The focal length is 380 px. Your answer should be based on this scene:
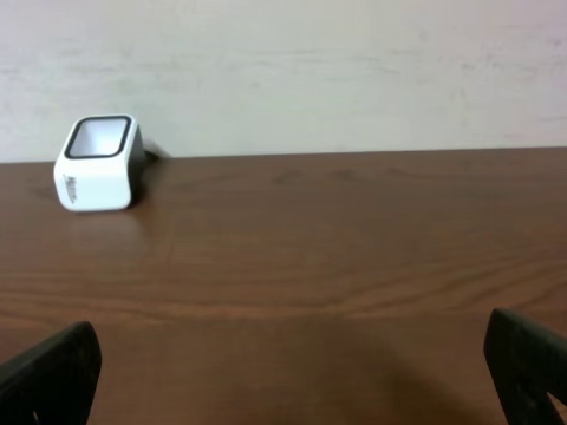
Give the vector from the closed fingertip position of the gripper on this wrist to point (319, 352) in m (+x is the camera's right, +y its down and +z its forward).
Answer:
(0.027, 0.071, 0.193)

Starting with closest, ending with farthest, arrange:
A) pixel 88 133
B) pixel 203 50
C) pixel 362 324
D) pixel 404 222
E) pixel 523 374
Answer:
pixel 523 374 < pixel 362 324 < pixel 404 222 < pixel 88 133 < pixel 203 50

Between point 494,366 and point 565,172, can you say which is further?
point 565,172

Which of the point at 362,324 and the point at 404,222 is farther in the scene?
the point at 404,222

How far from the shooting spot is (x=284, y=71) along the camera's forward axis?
54.5 centimetres

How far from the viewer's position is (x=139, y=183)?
53.8cm

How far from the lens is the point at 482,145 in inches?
24.01

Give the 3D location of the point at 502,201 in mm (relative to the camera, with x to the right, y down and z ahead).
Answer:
(274, -14, 477)

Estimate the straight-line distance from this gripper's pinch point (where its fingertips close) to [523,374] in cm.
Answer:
5.3

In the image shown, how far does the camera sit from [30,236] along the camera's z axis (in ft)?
1.409

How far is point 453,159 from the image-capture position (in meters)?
0.586

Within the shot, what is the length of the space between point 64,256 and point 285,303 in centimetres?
24.0

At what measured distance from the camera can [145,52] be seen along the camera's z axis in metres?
0.530

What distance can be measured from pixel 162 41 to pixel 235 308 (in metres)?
0.393

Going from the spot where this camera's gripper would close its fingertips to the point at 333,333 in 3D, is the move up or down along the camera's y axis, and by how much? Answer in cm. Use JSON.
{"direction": "down", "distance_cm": 6.1}

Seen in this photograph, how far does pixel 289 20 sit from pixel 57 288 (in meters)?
0.425

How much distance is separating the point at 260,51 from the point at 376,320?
0.397m

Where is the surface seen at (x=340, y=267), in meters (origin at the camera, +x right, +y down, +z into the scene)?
(0.055, 0.053, 0.371)

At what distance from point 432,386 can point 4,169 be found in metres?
0.653

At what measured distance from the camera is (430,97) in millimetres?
568

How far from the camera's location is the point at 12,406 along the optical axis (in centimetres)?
6.6

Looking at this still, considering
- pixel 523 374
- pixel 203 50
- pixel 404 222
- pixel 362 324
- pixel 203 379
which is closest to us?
pixel 523 374

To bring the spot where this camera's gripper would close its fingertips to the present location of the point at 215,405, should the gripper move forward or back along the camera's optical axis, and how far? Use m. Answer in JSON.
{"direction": "forward", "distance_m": 0.158}

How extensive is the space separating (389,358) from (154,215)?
1.025 ft

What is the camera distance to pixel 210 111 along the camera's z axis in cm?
57.5

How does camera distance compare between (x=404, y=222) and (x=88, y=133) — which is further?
(x=88, y=133)

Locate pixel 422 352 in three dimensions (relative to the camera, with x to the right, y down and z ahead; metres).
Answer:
(0.104, 0.105, 0.286)
